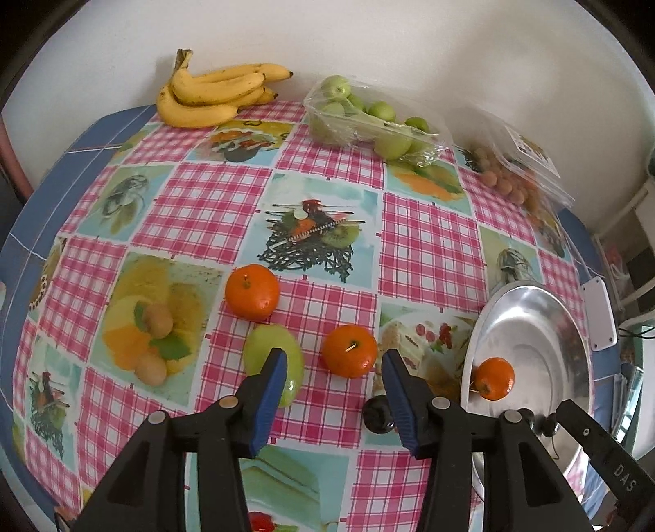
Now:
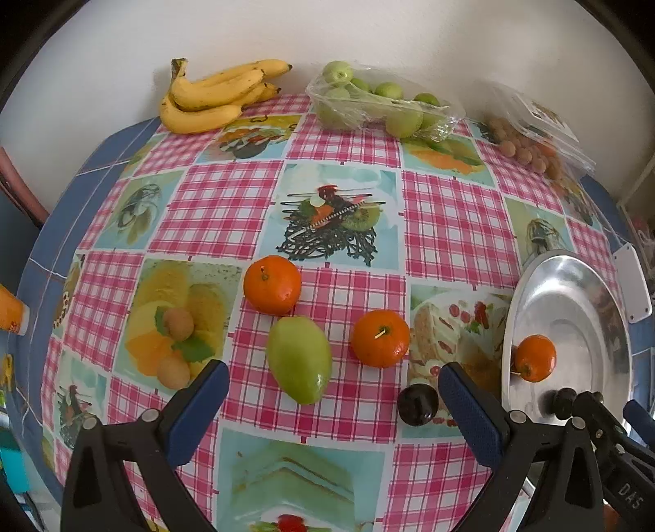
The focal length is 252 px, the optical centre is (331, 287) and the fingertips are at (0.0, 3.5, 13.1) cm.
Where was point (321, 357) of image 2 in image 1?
[293, 364]
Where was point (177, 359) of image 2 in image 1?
[154, 356]
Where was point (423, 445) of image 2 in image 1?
[384, 452]
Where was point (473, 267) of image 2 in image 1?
[442, 291]
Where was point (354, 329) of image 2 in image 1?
[325, 340]
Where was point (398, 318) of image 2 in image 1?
[367, 333]
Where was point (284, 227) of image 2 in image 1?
[266, 236]
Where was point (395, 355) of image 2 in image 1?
[362, 368]
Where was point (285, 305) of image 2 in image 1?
[263, 312]
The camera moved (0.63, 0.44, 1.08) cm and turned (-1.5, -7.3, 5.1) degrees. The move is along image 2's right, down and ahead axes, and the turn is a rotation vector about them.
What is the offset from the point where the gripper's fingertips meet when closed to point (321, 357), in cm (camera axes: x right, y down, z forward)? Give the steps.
Match in image 1: (293, 364)
Lens distortion: small
Without the rotation = (293, 364) rotated by (1.5, 7.3, -5.1) degrees = (332, 358)
Shift in x = 332 - 321 = 11 px
Pixels from centre = 332 - 331 = 1 px
Depth = (focal length * move right - pixels from centre * move ahead) / shift = (252 * 0.63 - 1 * 1.08) / 11 = (158.76 - 1.08) / 11 = 157.68 / 11 = 14.3 cm
Right of the camera = (x - centre x) * depth / focal length = (321 - 331) * 14.3 / 252 = -0.6 cm
Down from the camera = (y - centre y) * depth / focal length = (357 - 287) * 14.3 / 252 = 4.0 cm
From the fingertips = (right, down, depth) - fingertips = (-0.6, 4.0, 14.3) - (0.0, 3.5, 13.1) = (-0.6, 0.5, 1.2) cm
Would the fingertips close on that exact spot? maybe
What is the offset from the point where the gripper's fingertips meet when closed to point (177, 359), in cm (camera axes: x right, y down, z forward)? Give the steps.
Match in image 1: (154, 356)
Lens distortion: too large to triangulate
Estimated depth: about 14.8 cm
Right of the camera: about -10.9 cm
Down from the camera: about 5.1 cm
From the fingertips = (right, down, depth) - fingertips = (-10.9, 5.1, 14.8) - (0.0, 3.5, 13.1) = (-10.9, 1.6, 1.7) cm
Would the fingertips close on that exact spot? no
